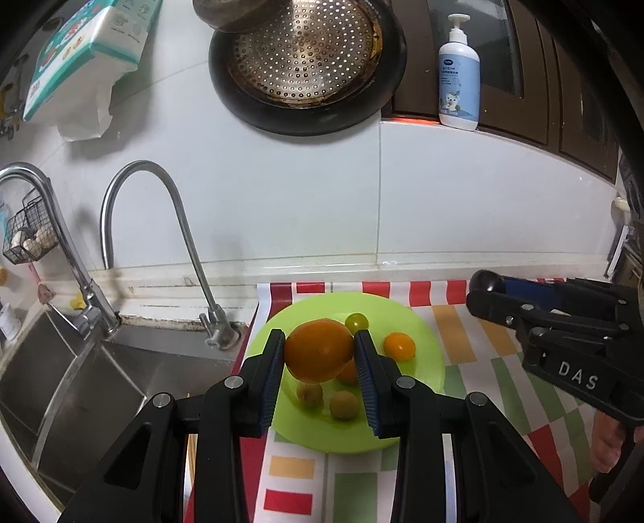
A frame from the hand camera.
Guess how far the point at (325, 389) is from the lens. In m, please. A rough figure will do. 0.24 m
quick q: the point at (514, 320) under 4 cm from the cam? No
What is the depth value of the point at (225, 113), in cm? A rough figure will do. 24 cm
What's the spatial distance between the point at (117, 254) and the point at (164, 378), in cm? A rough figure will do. 27 cm
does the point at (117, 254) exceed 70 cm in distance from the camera No
